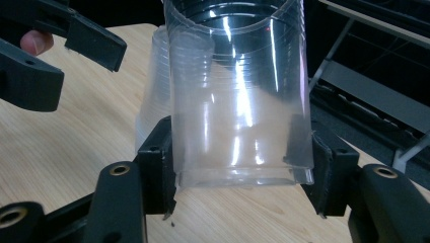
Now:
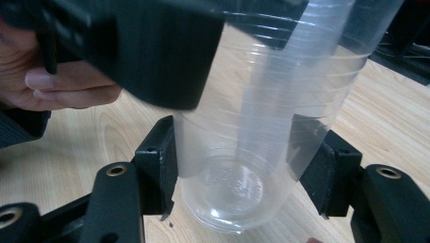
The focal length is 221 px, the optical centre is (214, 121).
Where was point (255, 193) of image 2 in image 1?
hidden
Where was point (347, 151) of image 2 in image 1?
on the gripper
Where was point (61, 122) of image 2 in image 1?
out of view
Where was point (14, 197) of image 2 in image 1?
out of view
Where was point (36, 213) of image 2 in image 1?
on the gripper
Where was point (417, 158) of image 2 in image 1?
hidden
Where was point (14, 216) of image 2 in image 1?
on the gripper
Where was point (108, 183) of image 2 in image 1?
on the gripper
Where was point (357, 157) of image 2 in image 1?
on the gripper
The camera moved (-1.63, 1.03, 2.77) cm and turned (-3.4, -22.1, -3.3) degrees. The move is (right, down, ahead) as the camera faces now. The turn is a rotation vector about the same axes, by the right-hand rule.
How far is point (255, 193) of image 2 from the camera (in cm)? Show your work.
Match in image 1: hidden, so can't triangulate
Estimated depth ≈ 8.9 cm
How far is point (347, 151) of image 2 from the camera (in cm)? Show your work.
Match in image 1: it moves with the camera, so can't triangulate
Estimated depth ≈ 7.5 cm
